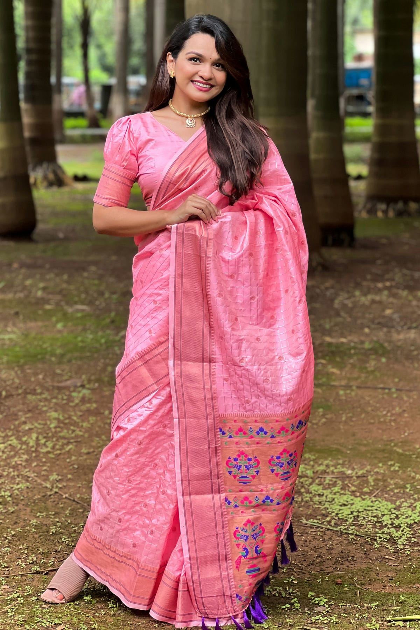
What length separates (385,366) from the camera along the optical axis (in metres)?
6.39

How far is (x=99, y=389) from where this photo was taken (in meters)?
5.96

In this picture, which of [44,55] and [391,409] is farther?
[44,55]

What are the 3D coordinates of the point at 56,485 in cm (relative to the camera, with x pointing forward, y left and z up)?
(441, 75, -84)

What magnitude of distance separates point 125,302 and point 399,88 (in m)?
6.64

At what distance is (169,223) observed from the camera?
2.93 m

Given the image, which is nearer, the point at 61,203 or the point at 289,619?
the point at 289,619

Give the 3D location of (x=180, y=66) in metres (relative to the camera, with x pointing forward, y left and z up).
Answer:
(2.97, 0.10, 0.82)

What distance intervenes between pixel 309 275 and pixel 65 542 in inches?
235

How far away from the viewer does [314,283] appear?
9039 millimetres

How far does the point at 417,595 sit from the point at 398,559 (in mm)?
331

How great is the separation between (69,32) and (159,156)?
5817cm

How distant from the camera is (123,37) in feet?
93.8

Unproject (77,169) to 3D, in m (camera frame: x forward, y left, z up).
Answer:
(21.05, 3.10, 3.42)

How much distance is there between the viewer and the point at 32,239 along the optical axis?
11.6 metres

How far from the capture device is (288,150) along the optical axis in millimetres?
8844

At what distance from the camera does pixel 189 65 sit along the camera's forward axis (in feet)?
9.66

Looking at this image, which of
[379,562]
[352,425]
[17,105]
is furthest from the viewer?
[17,105]

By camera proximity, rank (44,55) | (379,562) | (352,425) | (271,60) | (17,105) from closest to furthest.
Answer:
(379,562) → (352,425) → (271,60) → (17,105) → (44,55)

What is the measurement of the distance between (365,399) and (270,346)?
2.87 meters

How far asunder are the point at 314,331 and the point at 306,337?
442 centimetres

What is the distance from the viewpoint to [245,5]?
6352 millimetres

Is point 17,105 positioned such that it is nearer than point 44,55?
Yes
